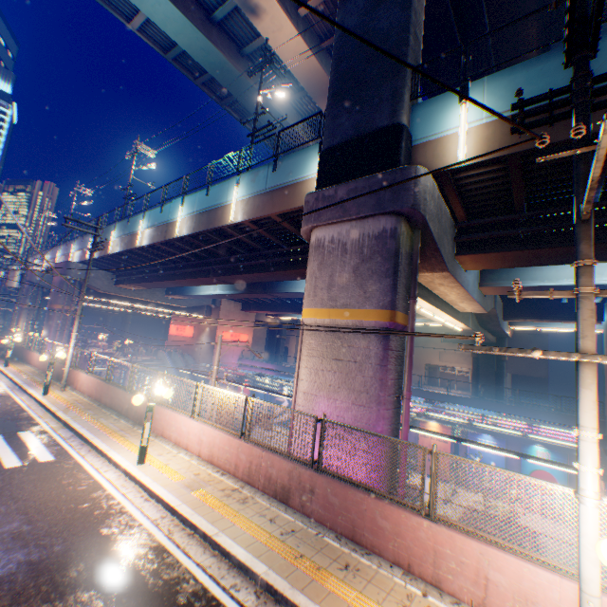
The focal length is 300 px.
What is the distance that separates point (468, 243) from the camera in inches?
444

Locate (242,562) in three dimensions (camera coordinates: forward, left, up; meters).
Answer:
(5.38, 1.08, -4.59)

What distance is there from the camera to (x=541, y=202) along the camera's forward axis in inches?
397

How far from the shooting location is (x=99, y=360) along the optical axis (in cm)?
3531

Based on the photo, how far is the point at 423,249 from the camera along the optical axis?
996 centimetres

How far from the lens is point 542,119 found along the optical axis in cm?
503

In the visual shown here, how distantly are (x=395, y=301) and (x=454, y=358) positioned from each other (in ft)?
141

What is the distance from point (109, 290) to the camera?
3091 centimetres

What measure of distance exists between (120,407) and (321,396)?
9.74 meters

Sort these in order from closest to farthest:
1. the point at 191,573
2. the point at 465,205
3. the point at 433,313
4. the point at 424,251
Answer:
the point at 191,573, the point at 424,251, the point at 465,205, the point at 433,313

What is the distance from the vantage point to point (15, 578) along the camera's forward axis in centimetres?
475

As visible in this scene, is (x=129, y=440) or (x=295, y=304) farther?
(x=295, y=304)

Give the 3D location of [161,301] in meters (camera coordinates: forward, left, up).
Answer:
(35.12, 16.41, 0.27)

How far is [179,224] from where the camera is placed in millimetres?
17828

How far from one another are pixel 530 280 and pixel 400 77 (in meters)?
10.9

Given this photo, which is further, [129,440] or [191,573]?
[129,440]

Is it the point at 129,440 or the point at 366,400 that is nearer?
the point at 366,400

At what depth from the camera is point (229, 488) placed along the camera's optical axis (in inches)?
310

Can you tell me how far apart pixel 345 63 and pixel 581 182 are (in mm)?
9926

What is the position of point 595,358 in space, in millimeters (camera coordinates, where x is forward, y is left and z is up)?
(3938, -3784, -708)

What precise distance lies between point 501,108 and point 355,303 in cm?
650

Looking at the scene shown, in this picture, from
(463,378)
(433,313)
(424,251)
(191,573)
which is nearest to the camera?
(191,573)

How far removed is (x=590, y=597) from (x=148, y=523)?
7.41 meters
